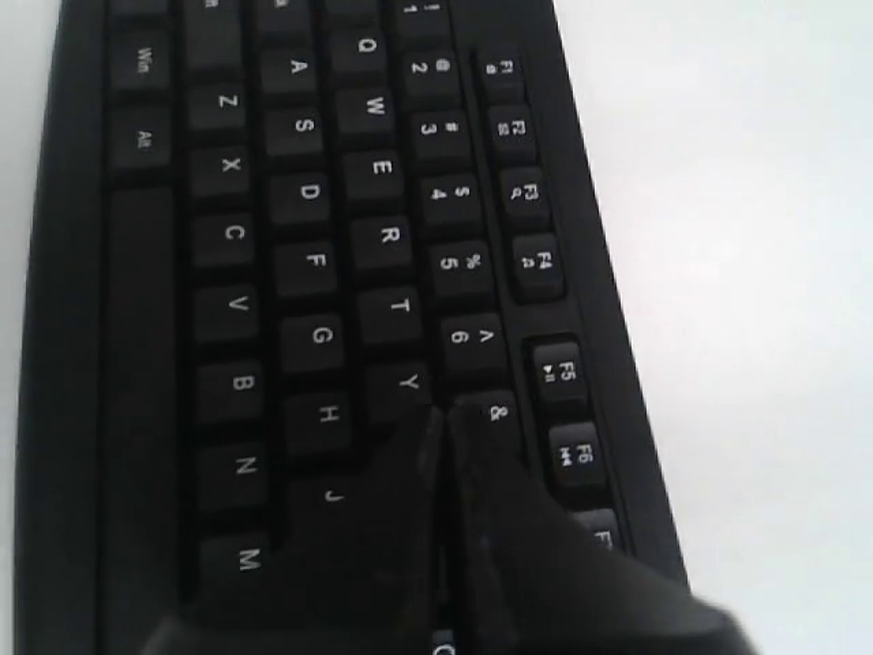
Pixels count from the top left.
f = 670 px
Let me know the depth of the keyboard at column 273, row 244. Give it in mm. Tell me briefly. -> 167 mm, roughly.
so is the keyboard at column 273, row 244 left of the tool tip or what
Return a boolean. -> true
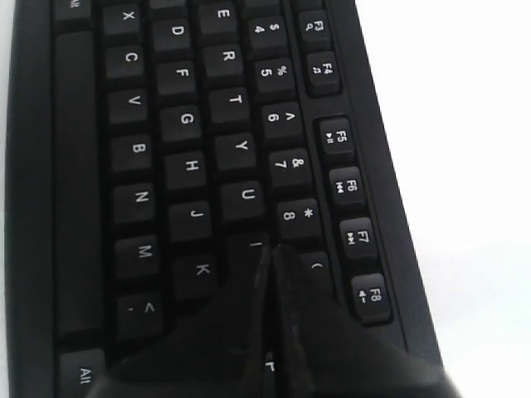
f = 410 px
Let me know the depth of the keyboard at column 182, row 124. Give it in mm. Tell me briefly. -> 154 mm, roughly.
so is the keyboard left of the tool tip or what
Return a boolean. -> true
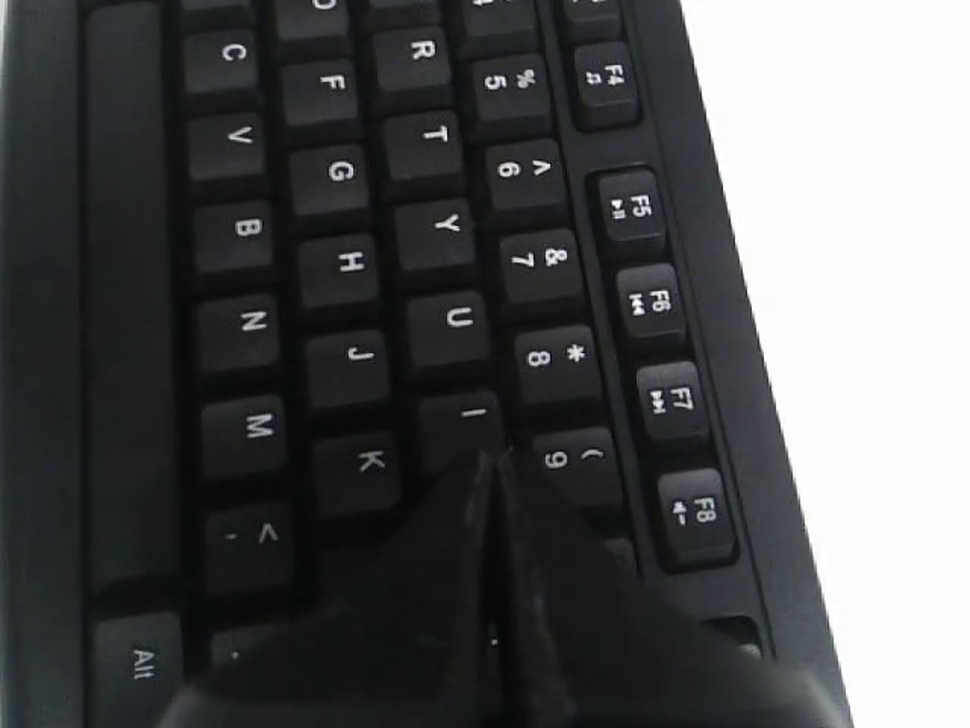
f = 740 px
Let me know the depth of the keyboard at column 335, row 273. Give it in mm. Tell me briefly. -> 140 mm, roughly.
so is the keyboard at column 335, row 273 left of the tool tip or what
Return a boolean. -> true
